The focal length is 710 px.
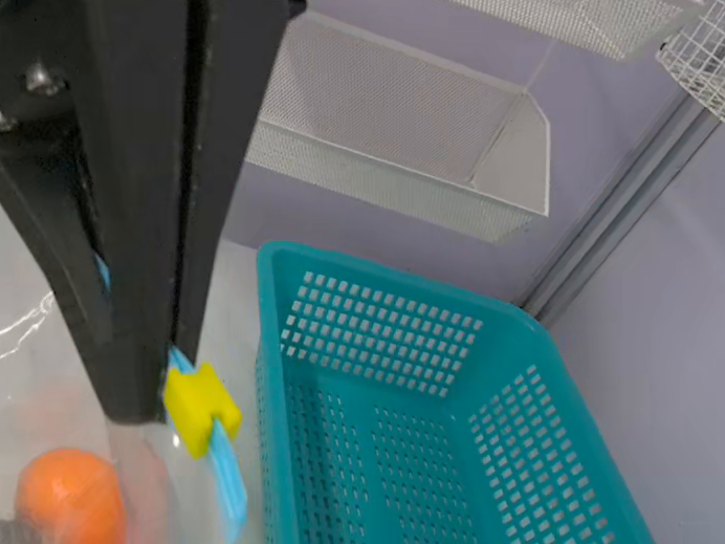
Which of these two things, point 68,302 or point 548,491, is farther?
point 548,491

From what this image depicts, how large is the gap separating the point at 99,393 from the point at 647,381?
0.693 meters

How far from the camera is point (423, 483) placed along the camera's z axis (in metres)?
0.612

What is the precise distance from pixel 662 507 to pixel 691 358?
0.407ft

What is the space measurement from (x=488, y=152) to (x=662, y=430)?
278 mm

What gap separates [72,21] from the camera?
0.105 meters

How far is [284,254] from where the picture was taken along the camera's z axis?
58.7cm

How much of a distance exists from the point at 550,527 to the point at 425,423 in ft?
0.439

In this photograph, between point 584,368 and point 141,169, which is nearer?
point 141,169

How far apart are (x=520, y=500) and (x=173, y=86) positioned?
543 millimetres

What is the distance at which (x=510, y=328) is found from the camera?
26.12 inches

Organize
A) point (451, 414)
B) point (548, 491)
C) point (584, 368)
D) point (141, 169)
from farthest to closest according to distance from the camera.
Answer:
point (584, 368), point (451, 414), point (548, 491), point (141, 169)

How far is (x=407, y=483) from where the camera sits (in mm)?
602

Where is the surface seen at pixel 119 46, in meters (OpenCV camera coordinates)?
(-0.039, -0.034, 0.107)

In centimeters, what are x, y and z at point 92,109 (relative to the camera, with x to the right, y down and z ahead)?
(-4.4, -2.5, 11.0)

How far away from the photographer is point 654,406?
73.6cm

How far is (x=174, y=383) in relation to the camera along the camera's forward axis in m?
0.121

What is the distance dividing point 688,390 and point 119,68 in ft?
2.260

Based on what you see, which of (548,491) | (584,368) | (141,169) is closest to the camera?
(141,169)

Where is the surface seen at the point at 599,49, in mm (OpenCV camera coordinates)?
(164, -154, 593)

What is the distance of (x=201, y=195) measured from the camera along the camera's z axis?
12.8cm

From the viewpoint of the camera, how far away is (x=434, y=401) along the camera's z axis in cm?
68.7
